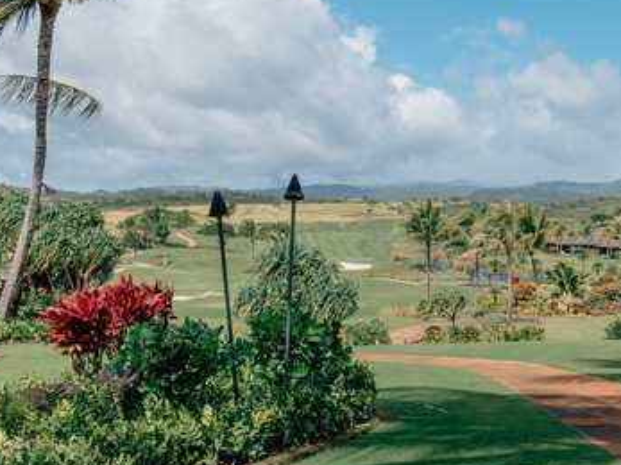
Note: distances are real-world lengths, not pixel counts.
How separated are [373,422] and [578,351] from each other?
958 centimetres

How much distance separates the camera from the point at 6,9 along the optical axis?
18525 mm

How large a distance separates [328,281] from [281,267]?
2.39m

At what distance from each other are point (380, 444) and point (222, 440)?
1.56 m

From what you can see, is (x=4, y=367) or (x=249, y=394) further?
(x=4, y=367)

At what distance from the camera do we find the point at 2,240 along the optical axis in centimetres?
2440

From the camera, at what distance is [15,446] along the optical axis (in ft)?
20.4

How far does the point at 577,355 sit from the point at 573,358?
83 centimetres

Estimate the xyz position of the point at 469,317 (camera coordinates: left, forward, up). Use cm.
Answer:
(-1028, 4861, -547)

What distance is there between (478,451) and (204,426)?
2.42 m

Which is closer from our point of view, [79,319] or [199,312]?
[79,319]

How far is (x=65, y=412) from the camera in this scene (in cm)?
720

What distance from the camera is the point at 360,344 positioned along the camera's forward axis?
1102 inches

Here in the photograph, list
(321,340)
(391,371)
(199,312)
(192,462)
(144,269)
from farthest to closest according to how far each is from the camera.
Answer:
1. (144,269)
2. (199,312)
3. (391,371)
4. (321,340)
5. (192,462)

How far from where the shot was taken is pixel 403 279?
223ft

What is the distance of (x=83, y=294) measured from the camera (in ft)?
33.5

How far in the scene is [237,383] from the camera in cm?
806

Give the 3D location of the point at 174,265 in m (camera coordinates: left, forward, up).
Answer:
(11.15, 70.12, -2.76)

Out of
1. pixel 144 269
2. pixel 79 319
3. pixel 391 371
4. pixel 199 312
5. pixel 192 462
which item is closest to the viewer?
pixel 192 462

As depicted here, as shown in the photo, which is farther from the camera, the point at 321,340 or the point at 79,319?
the point at 79,319

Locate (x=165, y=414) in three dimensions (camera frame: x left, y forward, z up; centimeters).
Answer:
(123, 737, -161)

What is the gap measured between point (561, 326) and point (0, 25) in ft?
104

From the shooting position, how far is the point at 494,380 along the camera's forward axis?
12.3 meters
